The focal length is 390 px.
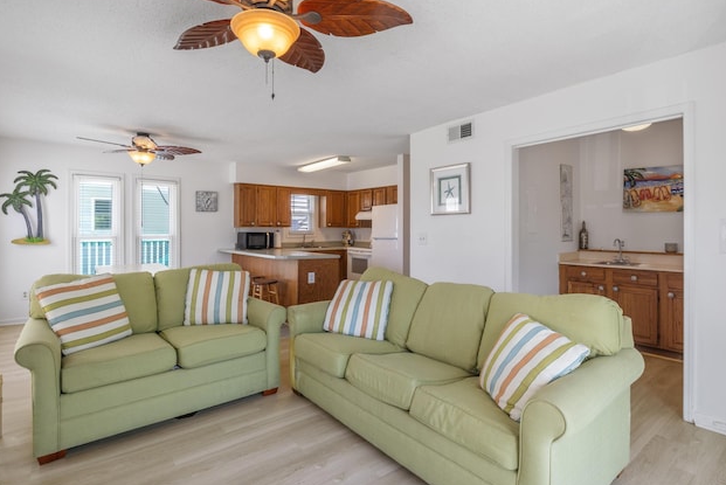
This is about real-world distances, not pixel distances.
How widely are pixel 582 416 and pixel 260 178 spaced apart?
20.4ft

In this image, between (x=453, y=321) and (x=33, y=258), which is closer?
(x=453, y=321)

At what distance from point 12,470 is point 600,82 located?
440cm

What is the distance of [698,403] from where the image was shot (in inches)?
99.4

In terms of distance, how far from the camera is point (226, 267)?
3406 mm

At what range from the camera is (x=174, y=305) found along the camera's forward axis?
3.02 metres

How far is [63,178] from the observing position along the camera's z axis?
17.2 ft

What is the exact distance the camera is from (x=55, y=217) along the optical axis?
17.2ft

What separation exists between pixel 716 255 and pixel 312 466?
274cm

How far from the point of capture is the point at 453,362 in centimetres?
230

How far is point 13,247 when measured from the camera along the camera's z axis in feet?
16.4

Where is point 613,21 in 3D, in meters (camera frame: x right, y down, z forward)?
(1.35, -1.19, 2.12)

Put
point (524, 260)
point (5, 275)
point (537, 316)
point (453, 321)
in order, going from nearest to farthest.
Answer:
point (537, 316)
point (453, 321)
point (524, 260)
point (5, 275)

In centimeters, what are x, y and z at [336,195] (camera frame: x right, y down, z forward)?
(-54, -94, 784)

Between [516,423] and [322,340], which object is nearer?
[516,423]

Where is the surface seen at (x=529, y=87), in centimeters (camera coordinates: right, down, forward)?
(130, -122, 309)

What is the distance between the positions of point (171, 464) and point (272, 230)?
5415 mm

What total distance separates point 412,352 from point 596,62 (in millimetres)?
2301

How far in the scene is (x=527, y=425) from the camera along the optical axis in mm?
1448

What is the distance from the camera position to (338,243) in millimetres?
8074

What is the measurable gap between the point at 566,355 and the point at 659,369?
2579 millimetres

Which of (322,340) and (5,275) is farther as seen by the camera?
(5,275)

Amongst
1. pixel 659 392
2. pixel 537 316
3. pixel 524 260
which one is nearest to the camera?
pixel 537 316
